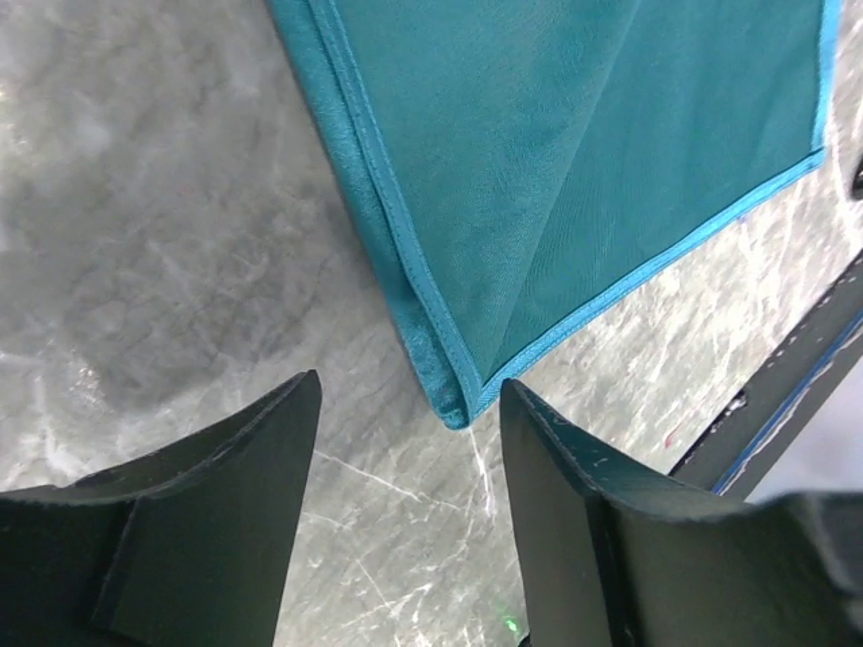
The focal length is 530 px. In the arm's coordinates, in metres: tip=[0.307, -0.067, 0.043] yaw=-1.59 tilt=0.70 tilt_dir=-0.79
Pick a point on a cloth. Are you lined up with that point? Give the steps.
Cloth: at (531, 154)
Where the gripper would land if it went straight down: (359, 342)
Offset right in the image ≈ 0.063 m
Offset up in the image ≈ 0.059 m
Image right, in the arm's axes = (cos(yaw), sin(yaw)) = (cos(-1.59), sin(-1.59)) = (-0.019, -1.000)
Image up, in the arm's axes = (-sin(yaw), cos(yaw)) = (1.000, -0.019)
Move = offset right × image right + offset up × image up = 0.063 × (-0.019, -1.000) + 0.059 × (1.000, -0.019) = (0.058, -0.064) m
New position = tip + move = (0.307, -0.067) + (0.058, -0.064) = (0.365, -0.131) m
Length of the move = √(0.058² + (-0.064)²) = 0.086 m
Lined up (within 0.02 m)? 0.086 ≥ 0.02, so no
